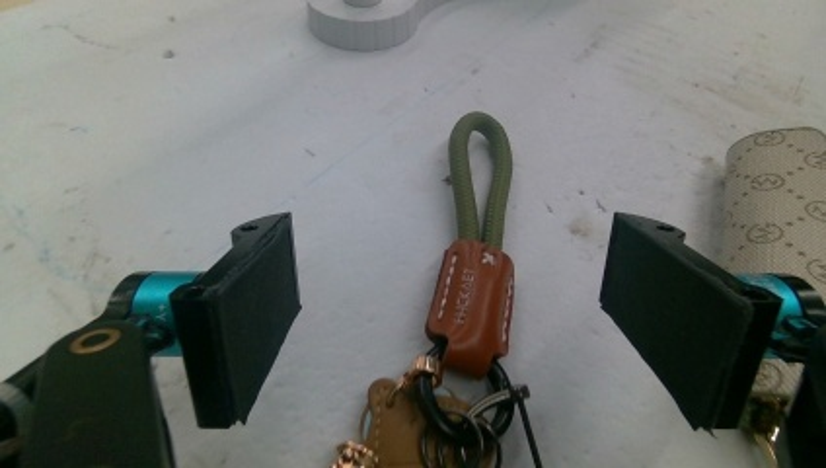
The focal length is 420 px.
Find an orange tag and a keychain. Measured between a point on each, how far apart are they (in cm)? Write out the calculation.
Orange tag: at (472, 307), depth ≈ 12.1 cm
Keychain: at (425, 429), depth ≈ 10.7 cm
Offset in the image plane ≈ 3.2 cm
Depth offset = 12.1 − 10.7 = 1.4 cm
Straight-line distance = √(offset in the image plane² + depth offset²) = √(3.2² + 1.4²) = 3.5 cm
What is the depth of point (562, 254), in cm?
14.8
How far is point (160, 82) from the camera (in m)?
0.191
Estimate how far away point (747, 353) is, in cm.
6.5
